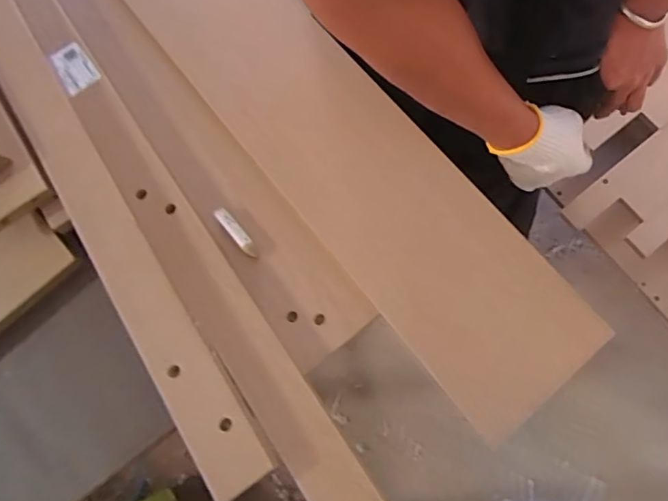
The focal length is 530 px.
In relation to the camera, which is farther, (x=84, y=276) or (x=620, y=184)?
(x=620, y=184)

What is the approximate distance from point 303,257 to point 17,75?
14.08 inches

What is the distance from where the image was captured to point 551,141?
1.629 feet

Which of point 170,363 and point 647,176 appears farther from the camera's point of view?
point 647,176

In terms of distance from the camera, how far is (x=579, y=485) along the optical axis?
101.9 cm

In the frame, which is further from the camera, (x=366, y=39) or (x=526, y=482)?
(x=526, y=482)

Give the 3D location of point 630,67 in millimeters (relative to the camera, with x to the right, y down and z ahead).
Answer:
(297, -184, 473)

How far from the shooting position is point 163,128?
59.5cm

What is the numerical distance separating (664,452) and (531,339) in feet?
2.624

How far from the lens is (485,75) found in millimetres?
440

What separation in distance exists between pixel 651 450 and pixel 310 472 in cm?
87.3

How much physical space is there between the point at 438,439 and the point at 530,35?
0.884 metres

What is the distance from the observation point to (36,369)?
1.914ft

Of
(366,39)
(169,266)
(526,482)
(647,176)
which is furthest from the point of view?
(526,482)

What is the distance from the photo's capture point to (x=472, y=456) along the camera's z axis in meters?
1.095

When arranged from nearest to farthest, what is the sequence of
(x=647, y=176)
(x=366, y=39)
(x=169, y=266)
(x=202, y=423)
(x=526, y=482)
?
(x=366, y=39) < (x=202, y=423) < (x=169, y=266) < (x=647, y=176) < (x=526, y=482)

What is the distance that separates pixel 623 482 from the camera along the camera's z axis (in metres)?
1.008

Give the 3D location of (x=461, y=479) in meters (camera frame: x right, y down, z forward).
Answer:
(0.264, 0.454, 1.078)

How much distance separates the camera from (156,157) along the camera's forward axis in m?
0.582

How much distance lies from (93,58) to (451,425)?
0.927m

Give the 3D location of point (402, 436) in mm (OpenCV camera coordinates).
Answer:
(150, 378, 1122)

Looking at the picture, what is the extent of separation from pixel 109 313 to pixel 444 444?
77.5 centimetres

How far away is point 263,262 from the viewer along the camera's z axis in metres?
0.550
